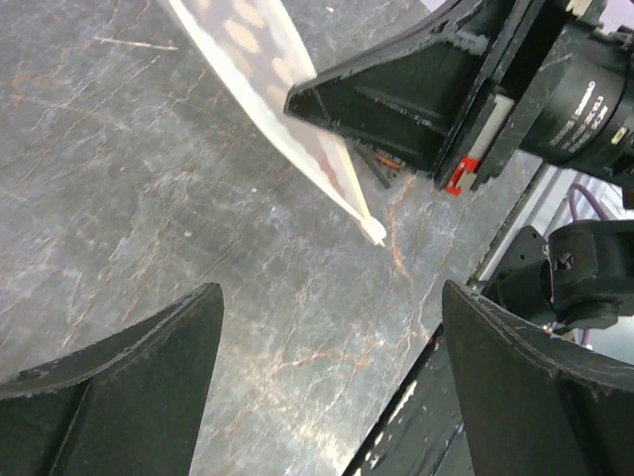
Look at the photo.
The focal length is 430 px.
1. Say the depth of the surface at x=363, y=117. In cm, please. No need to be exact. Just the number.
21
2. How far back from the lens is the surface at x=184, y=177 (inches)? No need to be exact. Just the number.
15
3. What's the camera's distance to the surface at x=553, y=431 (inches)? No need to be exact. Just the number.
3
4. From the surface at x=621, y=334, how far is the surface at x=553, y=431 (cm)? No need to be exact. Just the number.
56
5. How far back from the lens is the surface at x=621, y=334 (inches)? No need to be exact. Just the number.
20
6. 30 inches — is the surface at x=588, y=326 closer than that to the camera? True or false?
true
